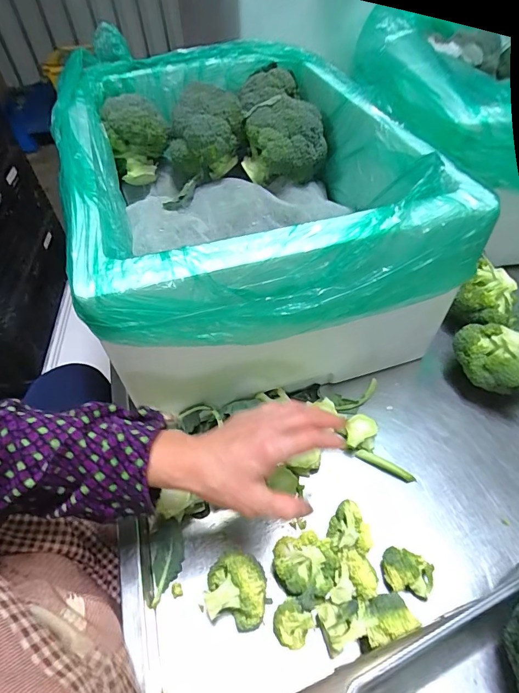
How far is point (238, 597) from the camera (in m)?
0.360
